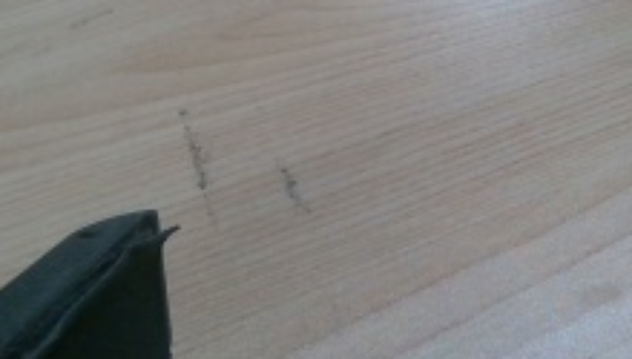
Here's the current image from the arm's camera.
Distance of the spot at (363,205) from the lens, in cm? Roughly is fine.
I'd estimate 16 cm.
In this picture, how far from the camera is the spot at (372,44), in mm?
189 mm, roughly.
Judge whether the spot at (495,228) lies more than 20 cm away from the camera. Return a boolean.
False
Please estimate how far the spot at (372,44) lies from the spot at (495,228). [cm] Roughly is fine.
It's about 7 cm.
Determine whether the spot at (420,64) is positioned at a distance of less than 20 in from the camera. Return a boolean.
True
